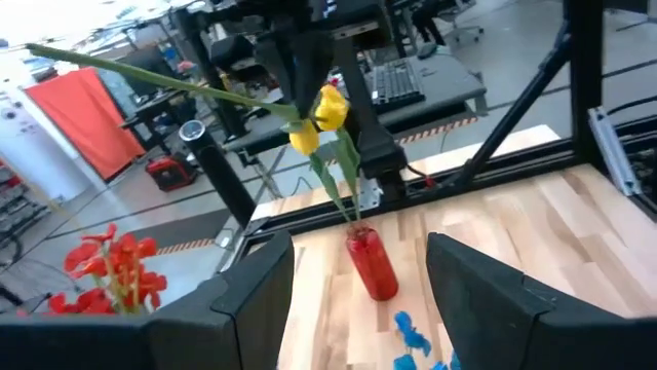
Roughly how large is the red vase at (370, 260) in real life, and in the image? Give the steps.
True span ≈ 13.6 cm
Endpoints: (355, 222), (386, 300)
Span in pixels = sqrt((386 - 355)^2 + (300 - 222)^2) = 84 px
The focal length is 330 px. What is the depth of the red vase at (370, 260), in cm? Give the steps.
Distance = focal length * true span / span in pixels = 330 * 13.6 / 84 = 53.4 cm
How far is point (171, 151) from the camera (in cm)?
405.2
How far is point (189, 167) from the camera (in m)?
3.960
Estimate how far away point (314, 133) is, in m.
0.365
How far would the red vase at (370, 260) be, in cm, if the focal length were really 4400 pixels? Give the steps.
Distance = focal length * true span / span in pixels = 4400 * 13.6 / 84 = 712.4 cm
